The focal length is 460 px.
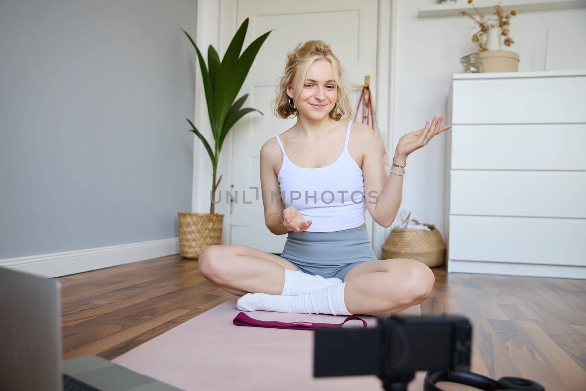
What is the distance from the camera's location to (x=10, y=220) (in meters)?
1.95

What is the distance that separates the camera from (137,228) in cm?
288

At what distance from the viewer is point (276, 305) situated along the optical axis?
150 cm

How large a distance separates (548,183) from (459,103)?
73 centimetres

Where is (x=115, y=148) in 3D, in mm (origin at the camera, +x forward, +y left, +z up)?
(2619, 1003, 263)

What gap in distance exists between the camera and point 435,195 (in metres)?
3.44

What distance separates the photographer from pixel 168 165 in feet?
10.6

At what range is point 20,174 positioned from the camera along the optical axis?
1.99 meters

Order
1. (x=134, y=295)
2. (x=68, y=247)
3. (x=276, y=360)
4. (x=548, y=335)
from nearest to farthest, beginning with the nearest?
(x=276, y=360)
(x=548, y=335)
(x=134, y=295)
(x=68, y=247)

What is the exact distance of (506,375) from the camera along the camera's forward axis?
1.00 meters

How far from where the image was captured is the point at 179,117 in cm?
338

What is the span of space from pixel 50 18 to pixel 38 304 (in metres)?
1.94

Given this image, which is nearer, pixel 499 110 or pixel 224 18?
pixel 499 110

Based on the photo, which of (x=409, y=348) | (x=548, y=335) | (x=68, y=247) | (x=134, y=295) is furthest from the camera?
(x=68, y=247)

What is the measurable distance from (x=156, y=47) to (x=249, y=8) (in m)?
1.10

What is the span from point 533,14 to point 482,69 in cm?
68

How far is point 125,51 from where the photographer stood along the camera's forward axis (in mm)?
2699

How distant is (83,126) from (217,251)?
1265 mm

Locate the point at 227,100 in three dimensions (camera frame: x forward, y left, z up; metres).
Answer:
(3.28, 0.46, 0.67)

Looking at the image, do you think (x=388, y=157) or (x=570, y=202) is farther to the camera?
(x=388, y=157)

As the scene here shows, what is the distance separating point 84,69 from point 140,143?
620 millimetres

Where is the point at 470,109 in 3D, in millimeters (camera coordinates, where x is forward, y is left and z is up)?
(2957, -1134, 550)
